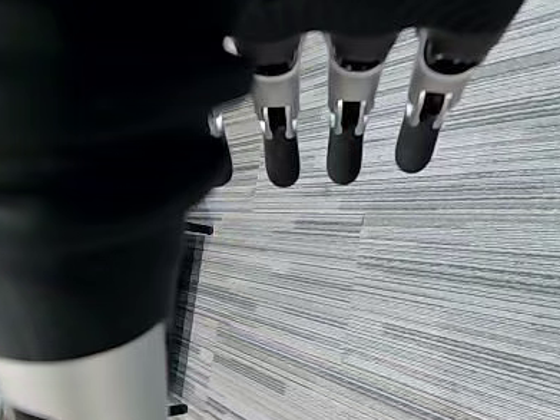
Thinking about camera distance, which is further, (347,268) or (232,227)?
(232,227)

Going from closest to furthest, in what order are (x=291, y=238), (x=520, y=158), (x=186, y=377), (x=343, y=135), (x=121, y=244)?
(x=121, y=244) → (x=343, y=135) → (x=520, y=158) → (x=291, y=238) → (x=186, y=377)

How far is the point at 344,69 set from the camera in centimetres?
13.5

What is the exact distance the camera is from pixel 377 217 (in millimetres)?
868

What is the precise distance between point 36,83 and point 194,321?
1.300m

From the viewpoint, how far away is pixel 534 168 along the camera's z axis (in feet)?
2.219

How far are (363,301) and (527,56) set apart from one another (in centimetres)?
46.7

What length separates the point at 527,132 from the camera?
0.697 metres

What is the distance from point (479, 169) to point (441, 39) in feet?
2.284

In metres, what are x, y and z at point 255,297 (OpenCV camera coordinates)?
(-0.060, 0.216, 1.087)

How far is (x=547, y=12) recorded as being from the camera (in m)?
0.710

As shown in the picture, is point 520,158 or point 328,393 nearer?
point 520,158

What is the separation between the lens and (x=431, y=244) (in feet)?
2.537

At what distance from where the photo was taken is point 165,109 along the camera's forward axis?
2.08 inches

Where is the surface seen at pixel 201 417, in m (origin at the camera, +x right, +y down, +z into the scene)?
(-0.215, 0.569, 1.163)

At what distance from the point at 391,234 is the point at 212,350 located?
618 millimetres

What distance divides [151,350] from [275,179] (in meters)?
0.129

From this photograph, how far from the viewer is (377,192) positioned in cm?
87.9

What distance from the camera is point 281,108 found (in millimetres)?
144

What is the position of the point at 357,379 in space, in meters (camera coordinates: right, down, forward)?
(0.147, 0.319, 0.822)

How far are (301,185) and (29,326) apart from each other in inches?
39.25

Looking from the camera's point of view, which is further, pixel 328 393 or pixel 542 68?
pixel 328 393

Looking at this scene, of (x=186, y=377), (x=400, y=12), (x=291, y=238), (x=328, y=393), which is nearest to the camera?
(x=400, y=12)
